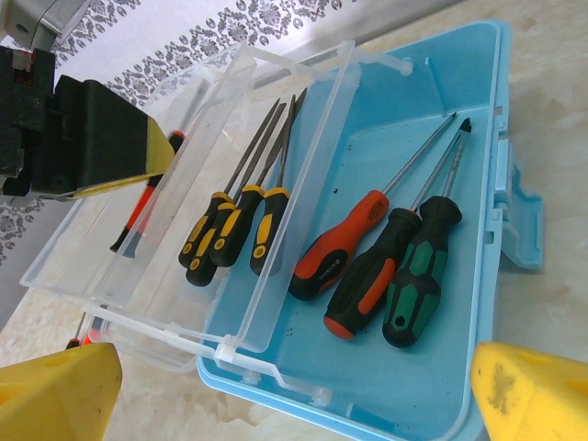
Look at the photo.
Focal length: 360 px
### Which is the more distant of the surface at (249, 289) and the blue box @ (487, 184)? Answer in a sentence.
In terms of distance to the camera, between the surface at (249, 289) and the blue box @ (487, 184) the larger belongs to the surface at (249, 289).

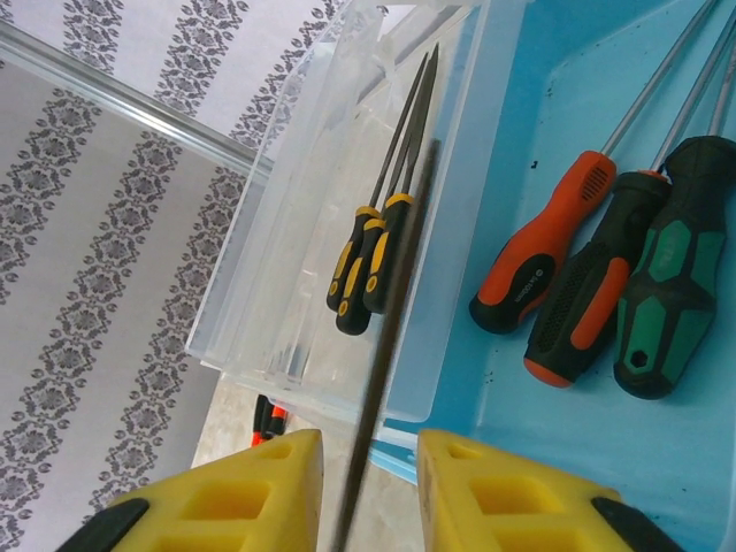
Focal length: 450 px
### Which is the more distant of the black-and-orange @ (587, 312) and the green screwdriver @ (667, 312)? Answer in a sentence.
In terms of distance to the camera, between the black-and-orange @ (587, 312) and the green screwdriver @ (667, 312) the larger belongs to the black-and-orange.

